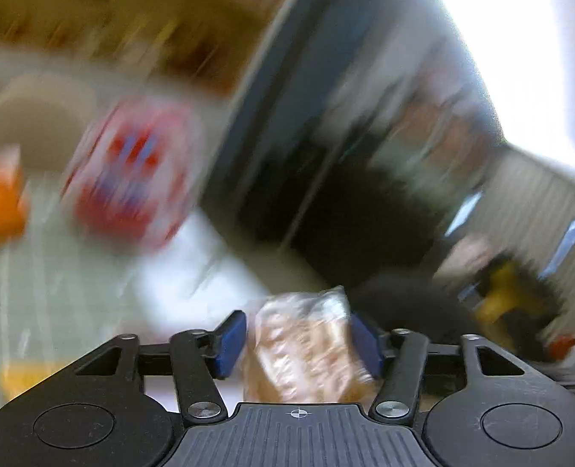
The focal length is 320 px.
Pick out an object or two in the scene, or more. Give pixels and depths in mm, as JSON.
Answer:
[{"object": "desk", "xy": [62, 300], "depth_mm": 307}]

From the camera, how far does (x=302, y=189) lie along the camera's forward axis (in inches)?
93.99

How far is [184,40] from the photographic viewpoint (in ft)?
4.05

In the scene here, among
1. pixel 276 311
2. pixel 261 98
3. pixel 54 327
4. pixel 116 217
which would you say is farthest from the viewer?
pixel 261 98

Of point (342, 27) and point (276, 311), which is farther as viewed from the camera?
point (342, 27)

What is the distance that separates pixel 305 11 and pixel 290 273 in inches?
96.17

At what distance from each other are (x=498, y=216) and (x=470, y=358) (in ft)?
12.72

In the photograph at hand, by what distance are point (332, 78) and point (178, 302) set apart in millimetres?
2402

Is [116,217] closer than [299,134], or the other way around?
[116,217]

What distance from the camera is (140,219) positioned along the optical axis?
442 millimetres

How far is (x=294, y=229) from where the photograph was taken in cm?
254.7

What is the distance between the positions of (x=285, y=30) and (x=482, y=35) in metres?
1.80

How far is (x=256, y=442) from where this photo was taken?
50mm

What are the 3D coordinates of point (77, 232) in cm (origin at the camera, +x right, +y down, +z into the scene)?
(-32.8, -0.4, 42.2)

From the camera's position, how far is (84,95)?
92.4 cm

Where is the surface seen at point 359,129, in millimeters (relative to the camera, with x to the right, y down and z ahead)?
(510, -747, 2164)

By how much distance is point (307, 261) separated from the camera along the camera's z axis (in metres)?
2.44

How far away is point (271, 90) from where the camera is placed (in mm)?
2887
